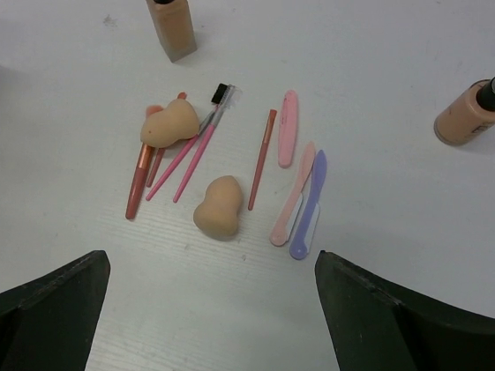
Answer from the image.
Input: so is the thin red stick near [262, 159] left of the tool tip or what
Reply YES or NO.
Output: NO
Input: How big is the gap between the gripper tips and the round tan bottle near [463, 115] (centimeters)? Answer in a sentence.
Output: The gap from the gripper tips to the round tan bottle near [463, 115] is around 26.8 cm.
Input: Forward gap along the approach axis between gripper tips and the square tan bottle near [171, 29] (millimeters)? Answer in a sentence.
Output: Only counting the approach direction, the square tan bottle near [171, 29] is forward of the fingertip plane by 259 mm.
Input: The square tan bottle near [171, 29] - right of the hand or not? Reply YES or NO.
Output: NO
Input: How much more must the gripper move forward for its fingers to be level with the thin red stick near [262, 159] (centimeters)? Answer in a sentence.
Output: The thin red stick near [262, 159] lies ahead of the gripper tips, along the gripper axis, by 17.2 cm.
